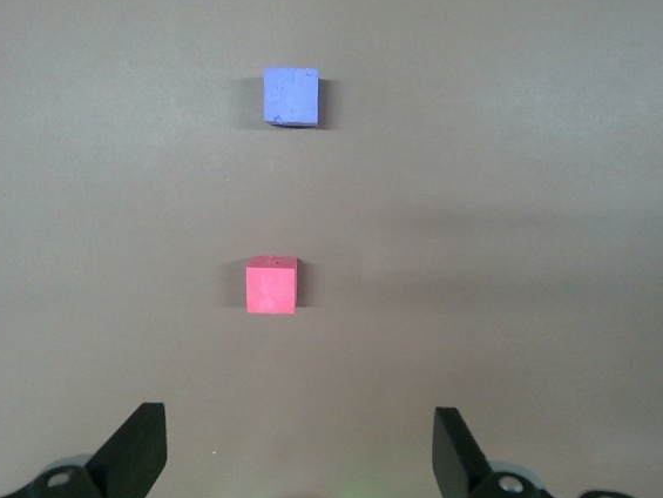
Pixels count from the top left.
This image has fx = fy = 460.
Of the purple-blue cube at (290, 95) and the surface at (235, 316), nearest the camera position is the purple-blue cube at (290, 95).
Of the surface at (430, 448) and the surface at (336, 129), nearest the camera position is the surface at (336, 129).
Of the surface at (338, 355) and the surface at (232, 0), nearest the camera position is the surface at (232, 0).
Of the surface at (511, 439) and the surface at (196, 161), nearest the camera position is the surface at (196, 161).
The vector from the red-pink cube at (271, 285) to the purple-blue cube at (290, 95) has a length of 23cm.
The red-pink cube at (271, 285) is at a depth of 56cm.
